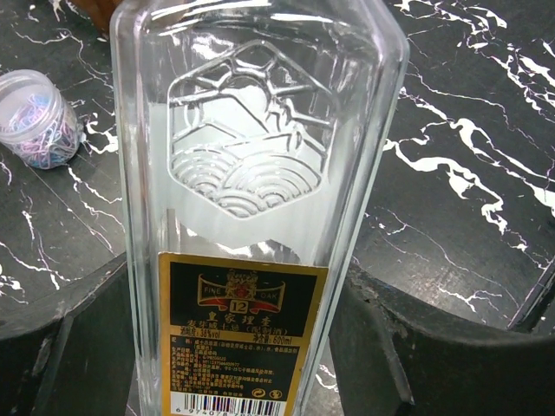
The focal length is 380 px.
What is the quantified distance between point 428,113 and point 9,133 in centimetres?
32.2

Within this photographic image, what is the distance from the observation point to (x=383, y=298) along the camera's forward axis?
3.77 inches

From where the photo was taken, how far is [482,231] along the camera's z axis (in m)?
0.286

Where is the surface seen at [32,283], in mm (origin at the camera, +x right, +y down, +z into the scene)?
(-186, 58, 264)

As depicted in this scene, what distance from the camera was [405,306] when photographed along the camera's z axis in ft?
0.298

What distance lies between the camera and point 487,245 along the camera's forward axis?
28.2 cm

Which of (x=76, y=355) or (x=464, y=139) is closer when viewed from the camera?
(x=76, y=355)

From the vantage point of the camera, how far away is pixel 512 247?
282 mm

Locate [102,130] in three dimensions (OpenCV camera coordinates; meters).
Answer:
(-0.151, -0.067, 0.311)

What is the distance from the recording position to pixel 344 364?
120 millimetres

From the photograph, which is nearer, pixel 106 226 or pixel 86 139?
pixel 106 226

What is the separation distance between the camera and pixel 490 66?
1.104 feet

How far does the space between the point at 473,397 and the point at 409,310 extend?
0.098 feet

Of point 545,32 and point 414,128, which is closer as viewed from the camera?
point 414,128

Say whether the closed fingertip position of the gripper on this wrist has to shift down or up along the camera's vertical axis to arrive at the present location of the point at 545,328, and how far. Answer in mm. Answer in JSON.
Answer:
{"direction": "down", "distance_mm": 62}

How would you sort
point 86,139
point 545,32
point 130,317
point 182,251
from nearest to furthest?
1. point 182,251
2. point 130,317
3. point 86,139
4. point 545,32

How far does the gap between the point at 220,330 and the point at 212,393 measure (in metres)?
0.022

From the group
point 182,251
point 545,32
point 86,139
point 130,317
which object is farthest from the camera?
point 545,32

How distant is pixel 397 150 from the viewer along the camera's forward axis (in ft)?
1.009

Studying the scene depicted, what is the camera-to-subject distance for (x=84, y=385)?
0.282ft

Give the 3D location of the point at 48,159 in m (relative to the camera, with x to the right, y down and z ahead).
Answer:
(-0.183, -0.039, 0.283)

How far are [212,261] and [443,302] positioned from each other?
0.231 m

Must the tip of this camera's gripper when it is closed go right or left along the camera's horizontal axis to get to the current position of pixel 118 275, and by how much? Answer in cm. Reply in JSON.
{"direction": "left", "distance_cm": 3.0}

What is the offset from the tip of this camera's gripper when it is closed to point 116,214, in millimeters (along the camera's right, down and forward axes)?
(-109, -14, 136)

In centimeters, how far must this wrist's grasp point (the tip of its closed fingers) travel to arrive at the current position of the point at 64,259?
19.2

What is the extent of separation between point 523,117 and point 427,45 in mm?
99

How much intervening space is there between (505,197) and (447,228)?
5.2cm
